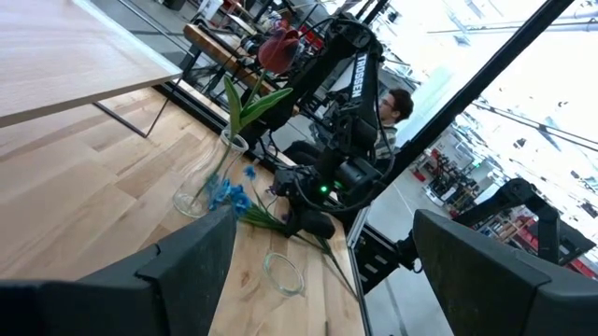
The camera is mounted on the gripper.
> Should the jaws be shifted right to match up with the dark red tulip? Answer yes or no.
No
> I need the approach-axis distance from the fingertips to the dark red tulip. No need to be exact.
24 cm
